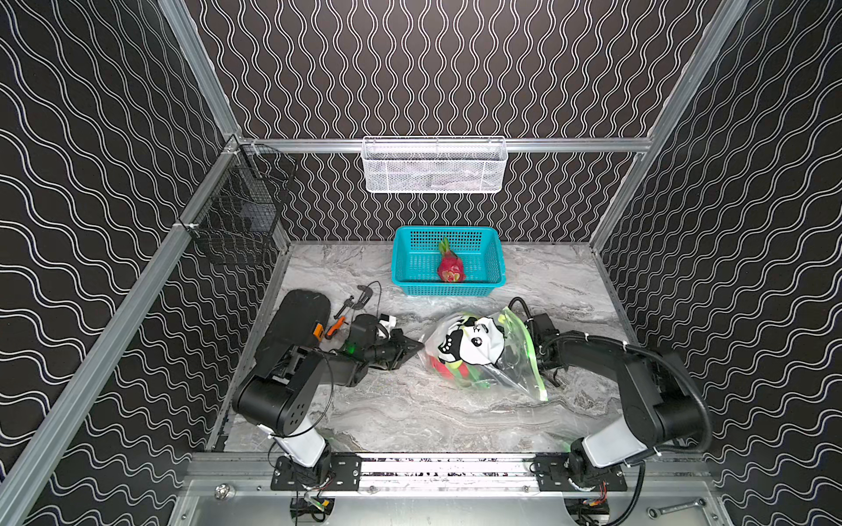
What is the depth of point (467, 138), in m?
0.98
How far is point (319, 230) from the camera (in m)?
1.24
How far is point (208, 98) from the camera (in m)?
0.84
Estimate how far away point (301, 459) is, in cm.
61.1
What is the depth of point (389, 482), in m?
0.75
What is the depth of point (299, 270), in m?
1.16
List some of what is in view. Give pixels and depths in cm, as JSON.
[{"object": "white wire mesh basket", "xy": [433, 166], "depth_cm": 105.3}, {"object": "black wire mesh basket", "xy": [237, 211], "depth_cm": 96.7}, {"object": "aluminium base rail", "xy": [350, 474], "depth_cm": 75.7}, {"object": "silver wrench", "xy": [653, 512], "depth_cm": 71.0}]
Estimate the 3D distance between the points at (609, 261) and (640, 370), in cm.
82.6
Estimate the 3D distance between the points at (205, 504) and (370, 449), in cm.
37.5
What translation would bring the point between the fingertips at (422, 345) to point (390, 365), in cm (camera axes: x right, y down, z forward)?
-8.6, 4.3, -4.8
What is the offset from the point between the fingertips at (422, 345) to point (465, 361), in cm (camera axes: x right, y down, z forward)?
10.1, 1.3, -11.9
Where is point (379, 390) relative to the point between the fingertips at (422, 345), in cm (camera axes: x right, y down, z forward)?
-11.9, 11.8, -2.1
